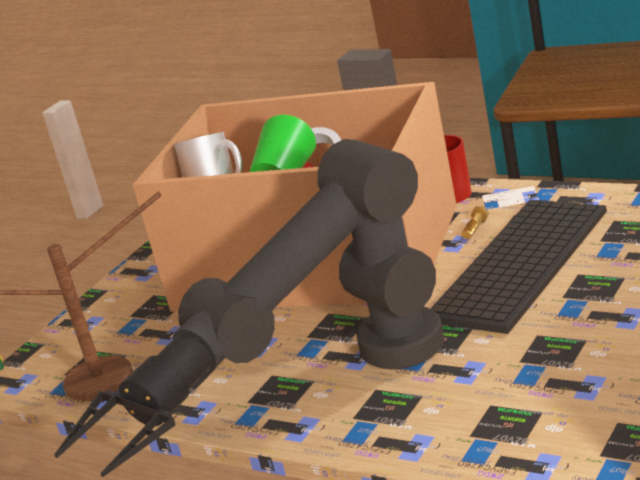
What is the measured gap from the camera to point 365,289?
1.708 m

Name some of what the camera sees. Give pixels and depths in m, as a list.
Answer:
- keyboard (517,265): 1.886 m
- bolt (475,221): 2.035 m

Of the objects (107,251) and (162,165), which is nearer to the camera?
(162,165)

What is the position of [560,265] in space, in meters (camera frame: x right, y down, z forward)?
(0.347, 0.037, 1.880)

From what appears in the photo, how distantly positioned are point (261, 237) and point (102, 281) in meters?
0.383

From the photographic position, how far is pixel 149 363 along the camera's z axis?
1.598 m

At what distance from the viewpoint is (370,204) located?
1.624m

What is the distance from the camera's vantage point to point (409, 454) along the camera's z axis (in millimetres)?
1567

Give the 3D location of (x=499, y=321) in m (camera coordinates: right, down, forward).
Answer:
(0.244, 0.111, 1.766)

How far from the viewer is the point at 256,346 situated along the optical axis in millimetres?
1688

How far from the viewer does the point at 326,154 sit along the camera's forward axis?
1.680 metres

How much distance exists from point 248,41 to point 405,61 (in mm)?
907

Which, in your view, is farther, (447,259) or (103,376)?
(447,259)

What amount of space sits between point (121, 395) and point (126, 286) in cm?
54.7

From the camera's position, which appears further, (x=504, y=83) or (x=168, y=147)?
(x=504, y=83)

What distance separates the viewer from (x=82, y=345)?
72.30 inches

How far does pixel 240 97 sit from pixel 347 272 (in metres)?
3.254

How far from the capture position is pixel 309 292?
1932mm
